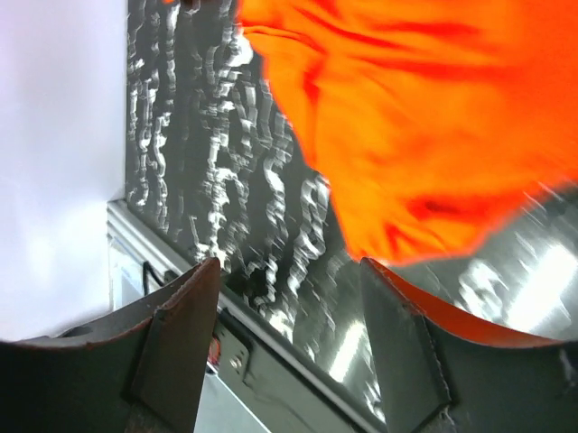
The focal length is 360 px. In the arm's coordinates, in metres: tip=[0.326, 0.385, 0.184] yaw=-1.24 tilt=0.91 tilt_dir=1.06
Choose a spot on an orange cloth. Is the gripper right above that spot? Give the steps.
Orange cloth: at (424, 117)
Going straight down, the gripper lands at: (423, 209)
Offset right in the picture ~ -0.002 m
Offset up in the picture ~ 0.065 m
Picture right, in the arm's axes = (cos(yaw), sin(yaw)) = (cos(-1.24), sin(-1.24)) = (0.325, -0.946)
Picture up, in the arm's axes = (-sin(yaw), cos(yaw)) = (0.946, 0.325)
Move = offset right * picture right + offset up * picture up = -0.002 * (0.325, -0.946) + 0.065 * (0.946, 0.325) = (0.061, 0.023) m
Target = tip + move = (0.326, 0.385) + (0.061, 0.023) = (0.387, 0.408) m
Length of the move = sqrt(0.061**2 + 0.023**2) = 0.065 m
Lined up (within 0.02 m)? 0.065 >= 0.02, so no
